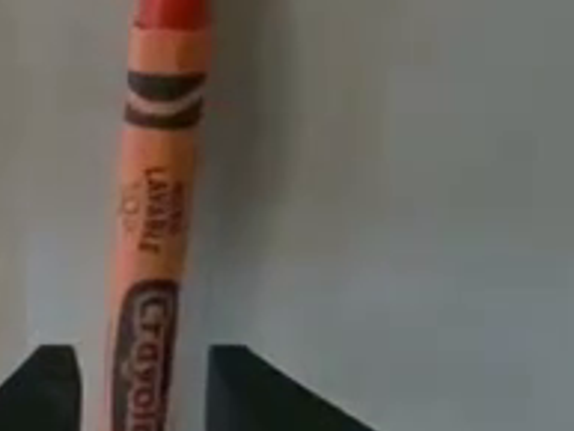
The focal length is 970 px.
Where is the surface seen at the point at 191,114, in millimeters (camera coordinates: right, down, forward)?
(-11, -12, 113)

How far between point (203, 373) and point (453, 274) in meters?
0.04

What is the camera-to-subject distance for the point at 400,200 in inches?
4.97

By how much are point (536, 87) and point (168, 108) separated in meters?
0.04

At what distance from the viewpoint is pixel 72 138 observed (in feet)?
0.39

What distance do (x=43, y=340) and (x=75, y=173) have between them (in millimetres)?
26

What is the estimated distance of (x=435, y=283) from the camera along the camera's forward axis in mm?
131

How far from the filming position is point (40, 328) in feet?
0.43

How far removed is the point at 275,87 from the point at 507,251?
0.04 m

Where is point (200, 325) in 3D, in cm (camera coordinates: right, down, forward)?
(-1.2, 1.5, 13.1)

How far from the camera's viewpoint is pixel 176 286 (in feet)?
0.40

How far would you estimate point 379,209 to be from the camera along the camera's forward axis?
126 mm

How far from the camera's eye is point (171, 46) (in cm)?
10.9

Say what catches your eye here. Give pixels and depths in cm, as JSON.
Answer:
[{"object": "orange-red crayon", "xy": [153, 221], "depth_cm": 11.7}]

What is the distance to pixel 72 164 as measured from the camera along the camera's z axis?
121mm
